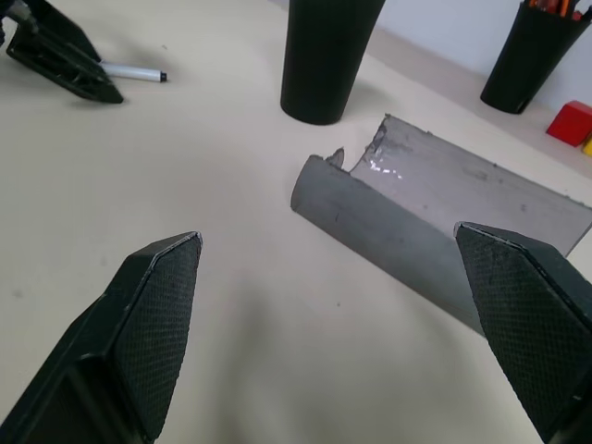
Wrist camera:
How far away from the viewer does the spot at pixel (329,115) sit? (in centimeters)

32 cm from the camera.

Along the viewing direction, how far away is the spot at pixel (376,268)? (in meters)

Roughly 0.20 m from the viewpoint.

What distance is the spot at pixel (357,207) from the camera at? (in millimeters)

Roughly 198 mm.

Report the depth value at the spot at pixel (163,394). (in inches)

About 3 in from the camera.

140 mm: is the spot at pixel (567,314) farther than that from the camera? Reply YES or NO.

NO

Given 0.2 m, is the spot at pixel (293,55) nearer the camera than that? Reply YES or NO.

NO

